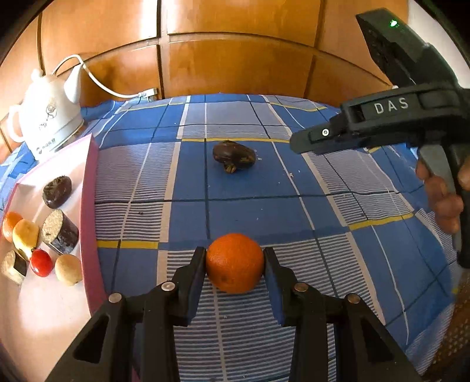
| required jaw opening for the orange | 1.4 inches. |
| deeper of the blue checked cloth and the orange | The blue checked cloth. |
